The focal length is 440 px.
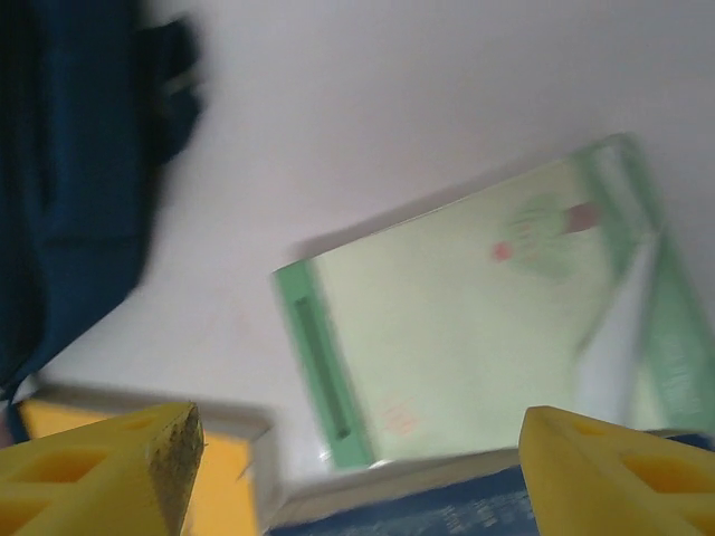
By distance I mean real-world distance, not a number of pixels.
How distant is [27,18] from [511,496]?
10.71 inches

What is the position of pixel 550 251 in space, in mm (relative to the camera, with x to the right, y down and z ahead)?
(64, -5, 144)

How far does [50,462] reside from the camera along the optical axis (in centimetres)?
7.0

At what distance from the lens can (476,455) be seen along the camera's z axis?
17.0 cm

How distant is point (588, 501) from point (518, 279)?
0.089 meters

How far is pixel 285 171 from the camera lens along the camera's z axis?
210 millimetres

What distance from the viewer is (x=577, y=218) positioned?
0.139 m

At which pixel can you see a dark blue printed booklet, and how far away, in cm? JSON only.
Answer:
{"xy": [480, 508], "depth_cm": 16.7}

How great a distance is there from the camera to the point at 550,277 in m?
0.145

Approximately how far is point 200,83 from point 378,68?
4.00 inches

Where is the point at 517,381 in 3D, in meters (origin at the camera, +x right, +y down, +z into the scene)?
(0.057, 0.040, 0.153)

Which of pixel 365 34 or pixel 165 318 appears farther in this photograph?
pixel 165 318

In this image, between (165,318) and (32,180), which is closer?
(32,180)

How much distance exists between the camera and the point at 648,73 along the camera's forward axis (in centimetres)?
14.5

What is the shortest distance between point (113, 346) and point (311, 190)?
0.562 ft

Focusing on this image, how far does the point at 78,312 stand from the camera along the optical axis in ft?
0.769

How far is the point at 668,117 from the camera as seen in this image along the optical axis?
144 millimetres

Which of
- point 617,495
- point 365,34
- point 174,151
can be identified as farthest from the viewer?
point 174,151
